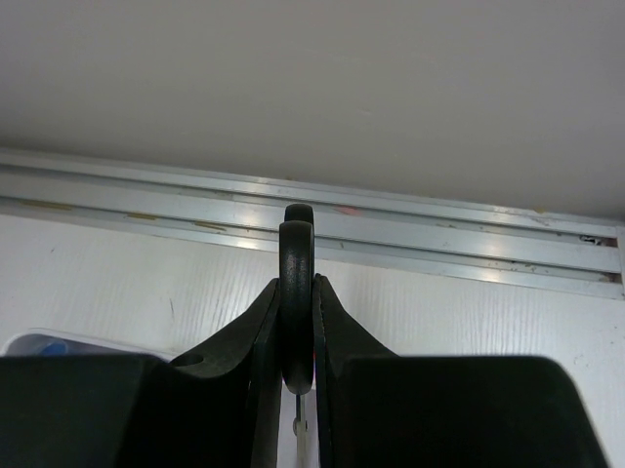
- Can you measure point (296, 101) to point (509, 197)?
A. 401 mm
B. 198 mm
- B.
- Distance between point (540, 341) and point (2, 230) please
A. 675 mm
B. 410 mm
- B.
- At what distance from the camera does point (2, 230) appear?
A. 981 mm
B. 539 mm
C. 296 mm
- C.
- Work out which of point (60, 55) and point (422, 33) is closer to the camera.
A. point (60, 55)
B. point (422, 33)
- B.
- Looking at this photo, what's the depth of point (509, 197)?
A. 220 mm
B. 328 mm
- B.
